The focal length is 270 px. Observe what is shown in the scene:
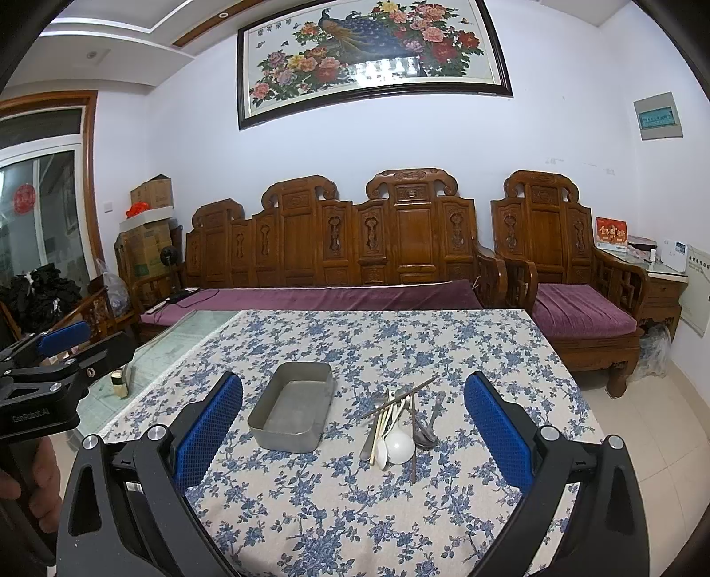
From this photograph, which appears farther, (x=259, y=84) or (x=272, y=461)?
(x=259, y=84)

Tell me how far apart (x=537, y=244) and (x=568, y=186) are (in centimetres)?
44.3

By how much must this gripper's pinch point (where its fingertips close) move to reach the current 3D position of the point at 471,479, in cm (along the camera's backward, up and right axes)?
(-18.8, -23.3, 17.5)

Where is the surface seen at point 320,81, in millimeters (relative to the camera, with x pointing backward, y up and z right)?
(-1320, 1385, -208)

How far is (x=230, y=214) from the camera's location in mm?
1771

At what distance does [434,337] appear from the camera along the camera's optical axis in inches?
28.76

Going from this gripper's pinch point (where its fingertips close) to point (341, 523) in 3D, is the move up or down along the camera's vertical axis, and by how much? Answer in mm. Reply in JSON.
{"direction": "down", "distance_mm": 268}

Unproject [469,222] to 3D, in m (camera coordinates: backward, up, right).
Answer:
(-1.383, 0.429, 0.647)

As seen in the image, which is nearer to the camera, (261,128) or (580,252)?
(580,252)

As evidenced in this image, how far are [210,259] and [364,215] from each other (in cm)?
120.8

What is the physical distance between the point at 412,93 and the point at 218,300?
174.9 centimetres

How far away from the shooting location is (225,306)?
1.476 meters

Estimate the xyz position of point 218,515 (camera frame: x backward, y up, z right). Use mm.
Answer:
(-276, -325, -203)

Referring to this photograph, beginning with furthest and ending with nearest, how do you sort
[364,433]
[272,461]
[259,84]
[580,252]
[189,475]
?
[259,84], [580,252], [364,433], [272,461], [189,475]

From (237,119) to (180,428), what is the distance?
7.000ft

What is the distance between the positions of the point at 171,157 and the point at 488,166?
246.6 cm

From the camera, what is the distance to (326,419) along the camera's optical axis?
1.597ft

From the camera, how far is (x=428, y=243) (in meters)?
1.459

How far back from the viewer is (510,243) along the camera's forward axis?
133.7cm

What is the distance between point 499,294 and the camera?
881 mm

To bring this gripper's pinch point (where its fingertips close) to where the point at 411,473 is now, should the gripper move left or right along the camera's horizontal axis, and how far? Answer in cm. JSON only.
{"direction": "right", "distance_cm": 8.7}

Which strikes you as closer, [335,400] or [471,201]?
[335,400]

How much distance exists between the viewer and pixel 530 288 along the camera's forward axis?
850mm

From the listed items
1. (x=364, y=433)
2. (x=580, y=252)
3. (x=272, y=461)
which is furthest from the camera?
(x=580, y=252)

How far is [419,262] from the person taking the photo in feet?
4.864

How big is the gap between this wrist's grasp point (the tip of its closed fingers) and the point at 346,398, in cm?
44.4

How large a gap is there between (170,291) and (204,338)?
128.4cm
